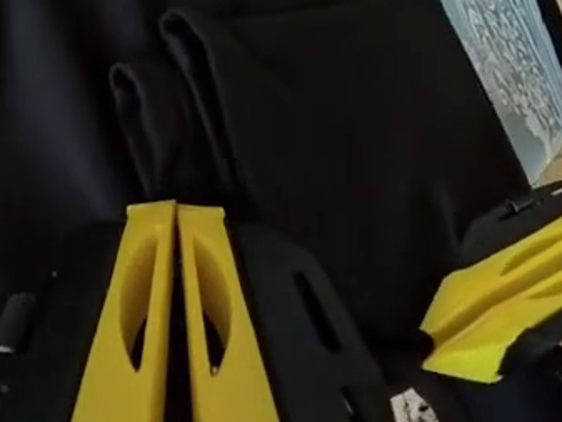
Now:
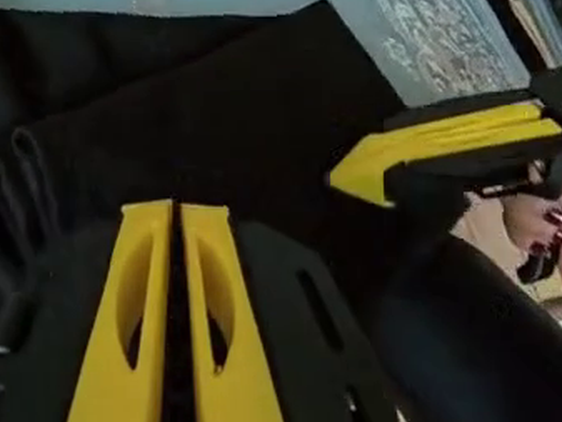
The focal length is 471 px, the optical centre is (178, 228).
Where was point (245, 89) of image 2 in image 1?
[360, 61]
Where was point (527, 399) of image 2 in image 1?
out of view
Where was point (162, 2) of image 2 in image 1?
out of view
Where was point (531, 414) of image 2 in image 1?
out of view
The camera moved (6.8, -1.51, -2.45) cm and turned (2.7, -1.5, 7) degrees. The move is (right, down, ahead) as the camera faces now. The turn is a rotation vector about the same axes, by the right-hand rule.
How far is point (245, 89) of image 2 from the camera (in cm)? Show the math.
Same point in image 1: (360, 61)
Lens distortion: too large to triangulate
Depth by eye ~ 31.2 cm
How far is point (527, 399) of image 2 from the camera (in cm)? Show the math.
Same point in image 1: out of view, so can't triangulate
Depth by eye ~ 31.6 cm
